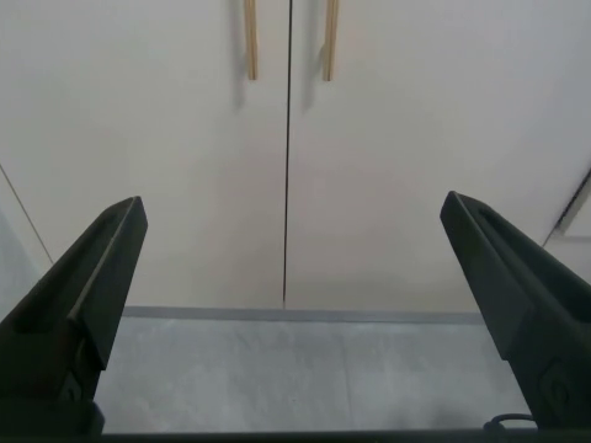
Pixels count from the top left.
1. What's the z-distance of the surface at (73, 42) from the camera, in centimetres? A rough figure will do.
40 cm
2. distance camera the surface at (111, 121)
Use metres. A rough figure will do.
0.46 m
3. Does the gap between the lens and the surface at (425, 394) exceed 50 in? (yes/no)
No
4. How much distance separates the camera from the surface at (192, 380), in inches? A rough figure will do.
30 in
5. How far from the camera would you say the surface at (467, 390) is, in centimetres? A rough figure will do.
76 cm
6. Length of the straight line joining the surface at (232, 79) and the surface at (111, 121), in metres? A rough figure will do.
0.16 m
